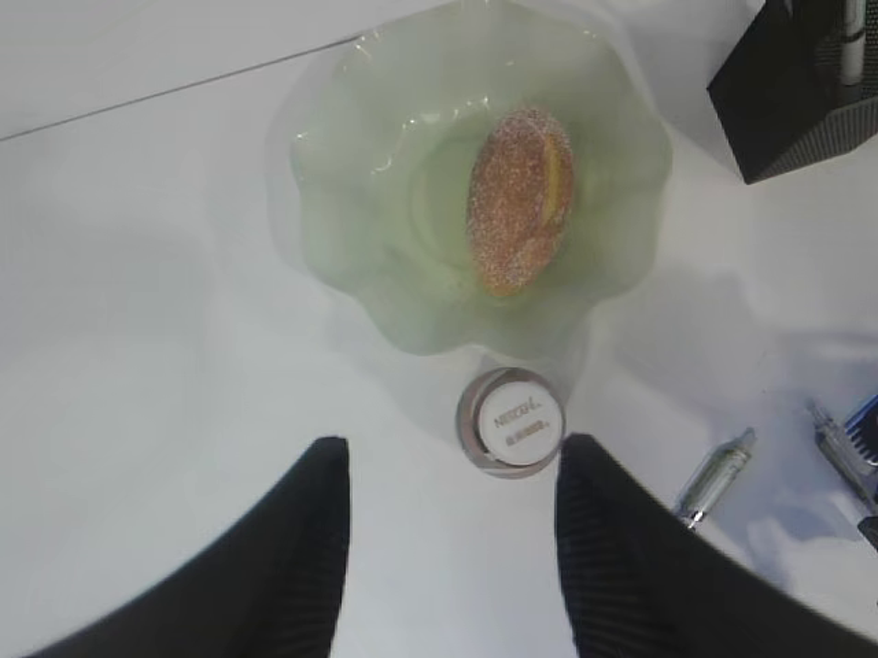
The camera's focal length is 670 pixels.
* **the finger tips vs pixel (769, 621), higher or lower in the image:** higher
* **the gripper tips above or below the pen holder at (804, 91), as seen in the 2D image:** below
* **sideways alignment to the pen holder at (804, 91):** 18.0 centimeters to the right
